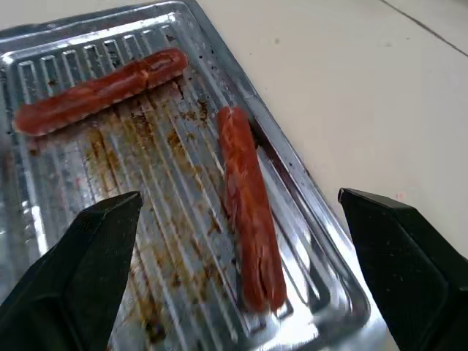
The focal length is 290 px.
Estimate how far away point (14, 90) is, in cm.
19.4
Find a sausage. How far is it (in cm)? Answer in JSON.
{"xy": [246, 201], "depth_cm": 14.3}
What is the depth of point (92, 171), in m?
0.17
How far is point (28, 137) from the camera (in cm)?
17.7
